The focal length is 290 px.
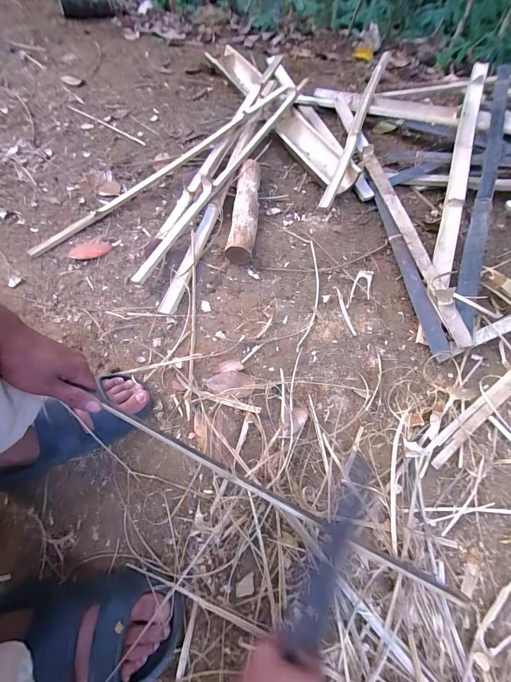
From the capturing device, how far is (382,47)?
48.06 inches

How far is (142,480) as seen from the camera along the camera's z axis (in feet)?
1.548

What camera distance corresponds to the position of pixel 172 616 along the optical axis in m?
0.364

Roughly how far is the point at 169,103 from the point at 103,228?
2.239 feet

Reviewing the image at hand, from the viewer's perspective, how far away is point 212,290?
2.148 ft

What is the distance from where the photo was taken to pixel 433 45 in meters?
1.206

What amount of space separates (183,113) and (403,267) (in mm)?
946

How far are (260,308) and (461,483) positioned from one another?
1.539 ft

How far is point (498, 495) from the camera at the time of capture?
456mm

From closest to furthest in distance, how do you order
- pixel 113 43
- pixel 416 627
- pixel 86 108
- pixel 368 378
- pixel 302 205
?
pixel 416 627 < pixel 368 378 < pixel 302 205 < pixel 86 108 < pixel 113 43

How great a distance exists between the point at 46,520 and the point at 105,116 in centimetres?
123.0

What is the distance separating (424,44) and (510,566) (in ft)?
5.807

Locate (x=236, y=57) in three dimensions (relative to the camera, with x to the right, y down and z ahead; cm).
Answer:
(-7.2, -104.9, 106.5)

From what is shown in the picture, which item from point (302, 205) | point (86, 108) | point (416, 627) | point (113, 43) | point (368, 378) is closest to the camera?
point (416, 627)

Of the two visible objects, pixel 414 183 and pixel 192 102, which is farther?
pixel 192 102

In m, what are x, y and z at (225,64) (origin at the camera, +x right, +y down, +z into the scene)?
(-0.112, -1.022, 1.061)

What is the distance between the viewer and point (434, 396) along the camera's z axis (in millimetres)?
523

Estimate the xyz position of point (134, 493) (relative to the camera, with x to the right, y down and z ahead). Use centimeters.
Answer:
(-19.5, 24.6, 46.3)

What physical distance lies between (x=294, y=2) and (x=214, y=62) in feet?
2.201

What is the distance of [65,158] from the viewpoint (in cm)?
87.9

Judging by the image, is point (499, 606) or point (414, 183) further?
point (414, 183)

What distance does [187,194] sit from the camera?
75.9cm

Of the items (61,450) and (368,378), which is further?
(368,378)
